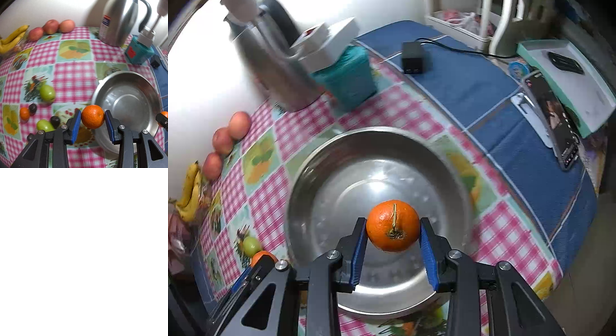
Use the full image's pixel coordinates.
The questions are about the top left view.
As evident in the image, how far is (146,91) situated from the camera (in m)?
0.201

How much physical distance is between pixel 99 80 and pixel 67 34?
0.888 ft

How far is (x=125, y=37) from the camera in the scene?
0.803 ft

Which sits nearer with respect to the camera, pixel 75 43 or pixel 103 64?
pixel 103 64

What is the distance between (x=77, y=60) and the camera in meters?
0.247

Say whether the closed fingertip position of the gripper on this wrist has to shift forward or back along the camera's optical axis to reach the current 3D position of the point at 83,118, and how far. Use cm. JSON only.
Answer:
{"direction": "back", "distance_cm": 1.9}

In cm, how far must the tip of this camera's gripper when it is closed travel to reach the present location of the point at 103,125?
8.1

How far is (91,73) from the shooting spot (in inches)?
9.05

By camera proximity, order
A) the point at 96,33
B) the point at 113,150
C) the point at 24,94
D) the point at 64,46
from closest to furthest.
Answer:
the point at 113,150
the point at 24,94
the point at 64,46
the point at 96,33

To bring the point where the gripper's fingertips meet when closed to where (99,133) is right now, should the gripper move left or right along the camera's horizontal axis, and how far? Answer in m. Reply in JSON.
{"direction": "right", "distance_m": 0.019}

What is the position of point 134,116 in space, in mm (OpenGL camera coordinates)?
(147, -92, -184)

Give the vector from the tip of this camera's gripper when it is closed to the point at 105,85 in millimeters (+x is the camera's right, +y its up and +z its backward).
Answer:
(40, 43, -62)

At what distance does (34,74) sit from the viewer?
228 millimetres

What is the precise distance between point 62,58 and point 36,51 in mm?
138

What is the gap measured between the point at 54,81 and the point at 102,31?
0.831 feet

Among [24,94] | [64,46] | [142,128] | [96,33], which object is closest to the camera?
[142,128]

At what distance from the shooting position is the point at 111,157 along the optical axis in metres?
0.133

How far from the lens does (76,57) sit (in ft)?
0.826

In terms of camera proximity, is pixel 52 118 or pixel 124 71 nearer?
pixel 52 118

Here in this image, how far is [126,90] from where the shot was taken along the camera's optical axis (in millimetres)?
212

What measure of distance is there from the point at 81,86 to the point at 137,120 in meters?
0.198

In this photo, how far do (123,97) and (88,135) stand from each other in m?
0.140

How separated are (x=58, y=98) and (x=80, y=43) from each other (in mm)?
219

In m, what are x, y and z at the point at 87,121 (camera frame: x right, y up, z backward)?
(0.004, -0.054, -0.104)

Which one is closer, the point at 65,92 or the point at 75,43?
the point at 65,92

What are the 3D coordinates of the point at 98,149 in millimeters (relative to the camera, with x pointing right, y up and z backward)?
(33, -166, -149)

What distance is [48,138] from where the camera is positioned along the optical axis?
58mm
